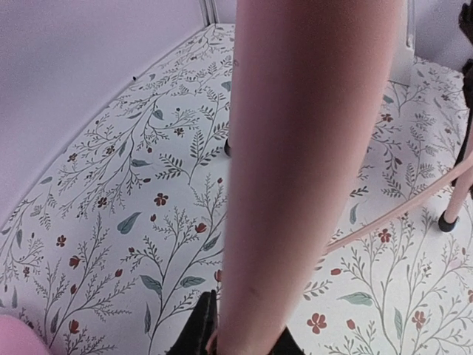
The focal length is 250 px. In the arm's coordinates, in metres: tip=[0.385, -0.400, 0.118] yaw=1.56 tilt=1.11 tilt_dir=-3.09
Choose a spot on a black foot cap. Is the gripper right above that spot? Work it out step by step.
Black foot cap: at (446, 227)
Going straight down, the gripper lands at: (252, 322)
Offset right in the picture ≈ 0.201 m
Offset up in the picture ≈ 0.057 m
Picture right, in the arm's axes = (cos(yaw), sin(yaw)) = (cos(1.56), sin(1.56)) = (0.011, 1.000)
Picture up, in the arm's axes = (-sin(yaw), cos(yaw)) = (-1.000, 0.011)
Move = offset right × picture right + offset up × picture up = 0.201 × (0.011, 1.000) + 0.057 × (-1.000, 0.011) = (-0.055, 0.202) m
New position = tip + move = (0.385, -0.400) + (-0.055, 0.202) = (0.330, -0.198) m
Length of the move = √((-0.055)² + 0.202²) = 0.209 m
Lined up (within 0.02 m)? 0.209 ≥ 0.02, so no
